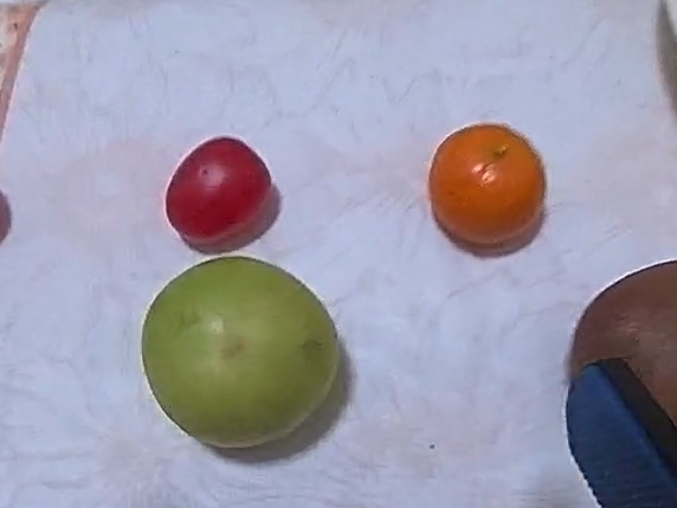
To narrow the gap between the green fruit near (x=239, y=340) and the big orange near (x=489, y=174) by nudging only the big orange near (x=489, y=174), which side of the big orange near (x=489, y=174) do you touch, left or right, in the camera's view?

Right

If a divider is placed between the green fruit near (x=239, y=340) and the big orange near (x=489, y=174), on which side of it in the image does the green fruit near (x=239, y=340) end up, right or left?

Left

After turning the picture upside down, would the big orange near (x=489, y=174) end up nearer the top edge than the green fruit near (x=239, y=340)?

No

